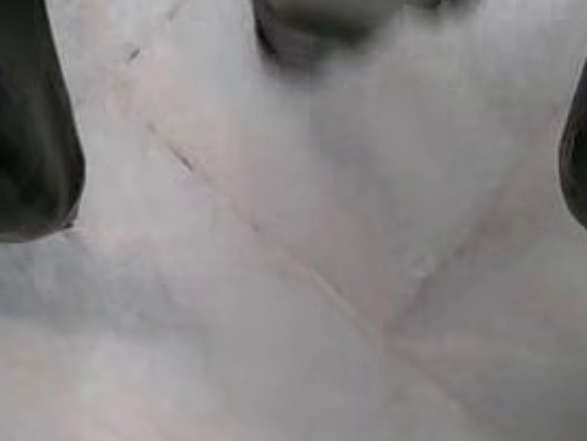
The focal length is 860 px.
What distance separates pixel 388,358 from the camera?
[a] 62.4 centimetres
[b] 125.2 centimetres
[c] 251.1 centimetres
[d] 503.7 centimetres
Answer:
[a] 62.4 centimetres
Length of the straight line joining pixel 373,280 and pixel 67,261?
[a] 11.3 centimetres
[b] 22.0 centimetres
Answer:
[b] 22.0 centimetres
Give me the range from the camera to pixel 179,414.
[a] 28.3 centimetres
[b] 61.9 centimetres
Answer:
[b] 61.9 centimetres
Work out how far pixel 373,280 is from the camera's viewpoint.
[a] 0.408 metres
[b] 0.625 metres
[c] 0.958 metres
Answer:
[b] 0.625 metres
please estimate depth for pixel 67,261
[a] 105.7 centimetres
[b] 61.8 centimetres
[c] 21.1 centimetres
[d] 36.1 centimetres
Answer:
[b] 61.8 centimetres
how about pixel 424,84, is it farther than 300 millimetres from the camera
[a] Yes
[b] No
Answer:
[a] Yes
